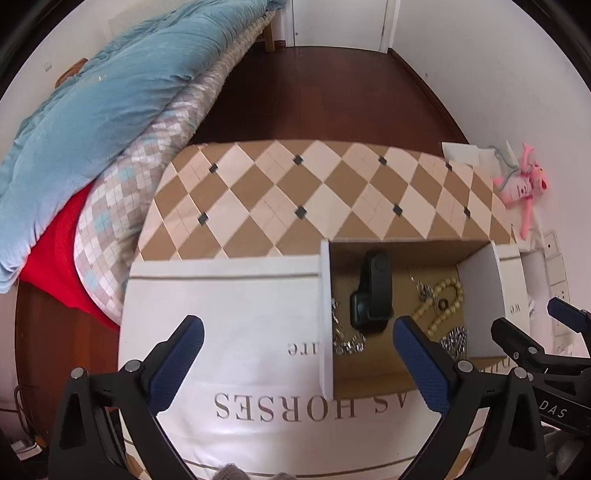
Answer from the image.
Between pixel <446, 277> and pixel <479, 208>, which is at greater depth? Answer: Pixel <479, 208> is farther.
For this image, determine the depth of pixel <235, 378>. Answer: The camera is 195 millimetres from pixel <235, 378>.
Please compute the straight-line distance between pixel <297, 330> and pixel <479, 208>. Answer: Around 320 millimetres, point to point.
